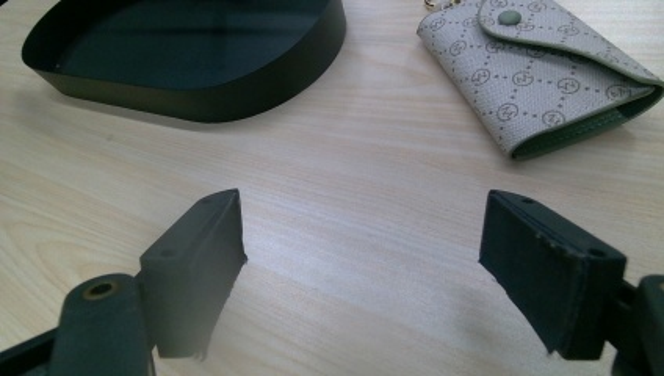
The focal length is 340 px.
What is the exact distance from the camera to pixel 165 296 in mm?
65

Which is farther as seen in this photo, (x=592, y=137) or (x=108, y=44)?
(x=108, y=44)

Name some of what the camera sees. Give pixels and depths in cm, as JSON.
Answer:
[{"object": "pouch", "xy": [539, 71], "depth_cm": 15.2}]

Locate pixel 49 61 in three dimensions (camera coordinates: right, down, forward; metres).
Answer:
(-0.261, -0.116, 0.313)

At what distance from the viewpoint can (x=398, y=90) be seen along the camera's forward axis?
0.20 m

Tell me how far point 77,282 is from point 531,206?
213mm

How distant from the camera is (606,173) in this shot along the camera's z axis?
0.14 meters

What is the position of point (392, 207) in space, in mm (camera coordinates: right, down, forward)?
(28, 9, 159)

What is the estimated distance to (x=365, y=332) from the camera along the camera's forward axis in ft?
0.44

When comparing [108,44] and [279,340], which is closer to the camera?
[279,340]

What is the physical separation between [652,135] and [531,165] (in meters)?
0.05

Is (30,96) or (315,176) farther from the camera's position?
(30,96)

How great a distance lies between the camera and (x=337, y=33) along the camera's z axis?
8.74 inches

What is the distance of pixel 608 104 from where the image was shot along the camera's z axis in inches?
5.40

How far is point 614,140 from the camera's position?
0.489 feet

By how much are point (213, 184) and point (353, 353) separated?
4.63 inches

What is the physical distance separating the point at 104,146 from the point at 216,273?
211mm

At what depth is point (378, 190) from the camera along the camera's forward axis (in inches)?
6.51
